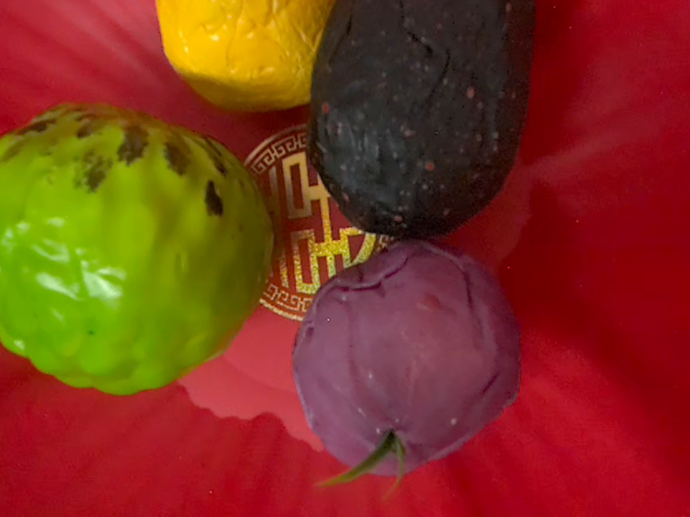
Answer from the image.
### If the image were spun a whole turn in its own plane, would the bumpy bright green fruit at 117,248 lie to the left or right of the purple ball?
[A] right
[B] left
B

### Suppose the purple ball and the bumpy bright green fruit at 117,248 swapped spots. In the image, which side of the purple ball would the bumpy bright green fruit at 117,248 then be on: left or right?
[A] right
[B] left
A

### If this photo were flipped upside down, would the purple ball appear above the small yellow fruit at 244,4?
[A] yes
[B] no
A

